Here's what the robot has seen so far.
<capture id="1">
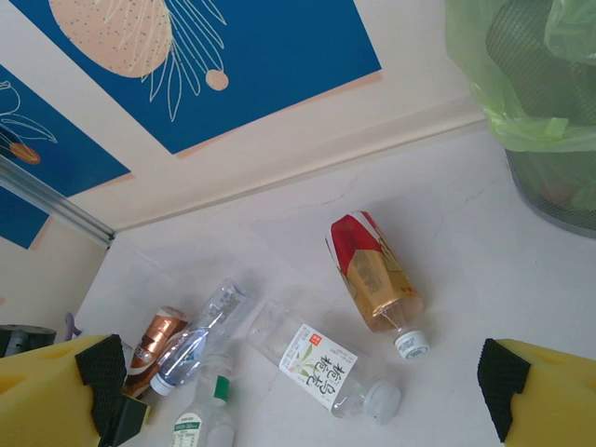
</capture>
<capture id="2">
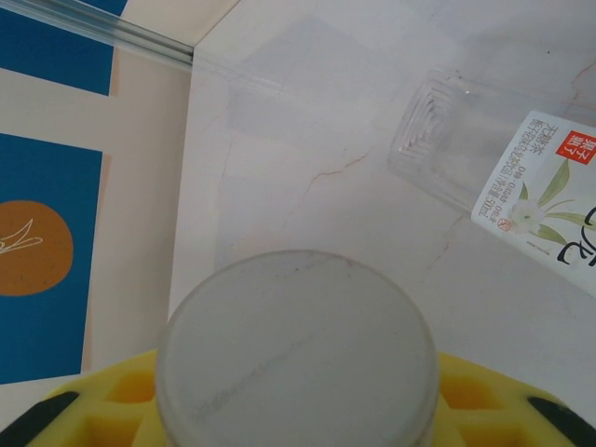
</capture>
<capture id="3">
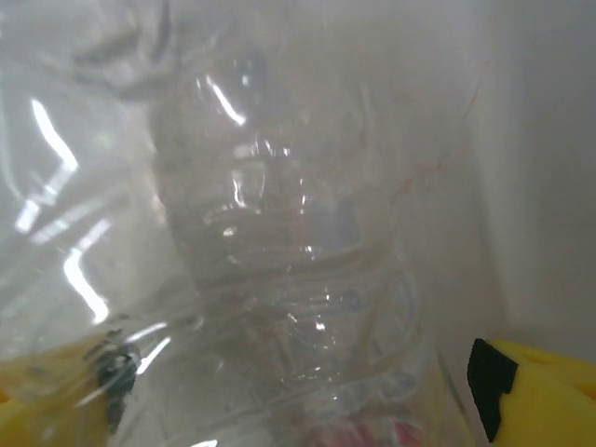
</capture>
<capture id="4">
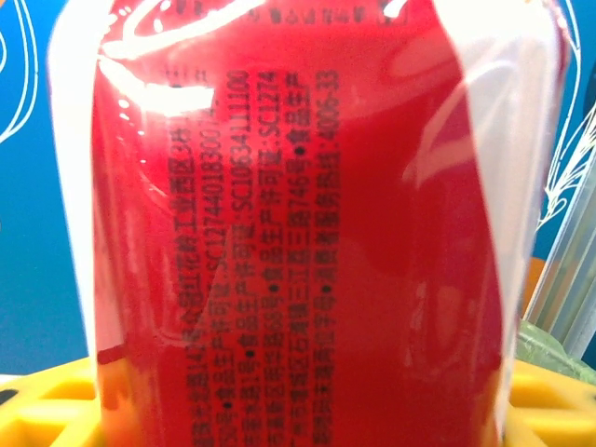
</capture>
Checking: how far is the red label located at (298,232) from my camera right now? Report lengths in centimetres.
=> 5.2
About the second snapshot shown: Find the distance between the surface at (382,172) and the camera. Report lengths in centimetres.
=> 29.4
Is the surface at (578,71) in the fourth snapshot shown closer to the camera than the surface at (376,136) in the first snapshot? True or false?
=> true
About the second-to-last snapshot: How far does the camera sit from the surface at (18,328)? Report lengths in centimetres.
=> 11.2
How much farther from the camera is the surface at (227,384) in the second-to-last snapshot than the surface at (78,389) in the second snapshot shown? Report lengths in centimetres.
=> 4.5
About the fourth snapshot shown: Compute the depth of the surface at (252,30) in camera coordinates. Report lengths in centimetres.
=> 4.9
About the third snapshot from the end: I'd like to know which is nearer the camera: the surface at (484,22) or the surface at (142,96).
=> surface at (484,22)
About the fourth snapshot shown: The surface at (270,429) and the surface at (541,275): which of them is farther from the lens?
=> surface at (541,275)
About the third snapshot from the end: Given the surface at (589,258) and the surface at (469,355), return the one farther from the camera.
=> surface at (469,355)
